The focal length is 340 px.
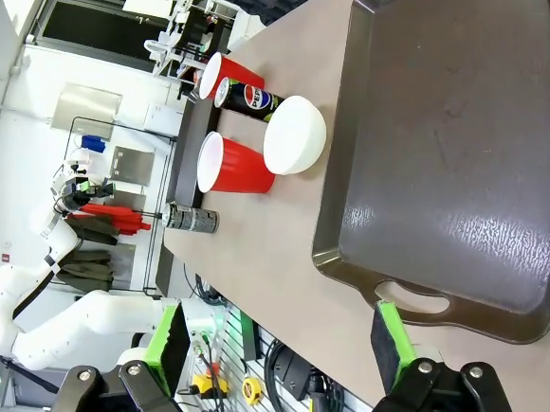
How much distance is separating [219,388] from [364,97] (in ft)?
2.711

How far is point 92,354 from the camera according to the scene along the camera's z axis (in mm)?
3386

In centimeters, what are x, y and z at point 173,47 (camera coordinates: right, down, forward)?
(-78.2, -122.0, 238.1)

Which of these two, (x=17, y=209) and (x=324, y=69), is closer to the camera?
(x=324, y=69)

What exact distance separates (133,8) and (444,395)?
2.940m

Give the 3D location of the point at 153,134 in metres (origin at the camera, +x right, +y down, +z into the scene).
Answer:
(-1.348, -0.802, 3.600)

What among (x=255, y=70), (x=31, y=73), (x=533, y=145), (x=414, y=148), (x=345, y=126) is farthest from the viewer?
(x=31, y=73)

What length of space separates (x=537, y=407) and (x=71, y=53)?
158.19 inches

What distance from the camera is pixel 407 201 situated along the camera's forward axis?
329 mm

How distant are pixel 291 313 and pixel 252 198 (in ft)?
0.773

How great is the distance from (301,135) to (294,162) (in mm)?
35

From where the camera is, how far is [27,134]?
9.511ft

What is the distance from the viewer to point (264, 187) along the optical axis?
0.566m

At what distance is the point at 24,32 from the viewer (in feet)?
8.131

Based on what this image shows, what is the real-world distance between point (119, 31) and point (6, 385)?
412.4 cm

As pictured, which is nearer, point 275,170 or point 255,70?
point 275,170

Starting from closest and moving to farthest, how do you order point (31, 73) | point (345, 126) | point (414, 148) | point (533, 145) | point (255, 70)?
point (533, 145), point (414, 148), point (345, 126), point (255, 70), point (31, 73)

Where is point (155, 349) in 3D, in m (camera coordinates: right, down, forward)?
(-0.040, 0.048, 0.103)

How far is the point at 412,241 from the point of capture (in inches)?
12.47

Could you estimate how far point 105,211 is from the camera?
11.115 feet

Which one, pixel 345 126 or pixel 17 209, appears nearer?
pixel 345 126

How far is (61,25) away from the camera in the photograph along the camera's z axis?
275.3 centimetres

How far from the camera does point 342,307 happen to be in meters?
0.386
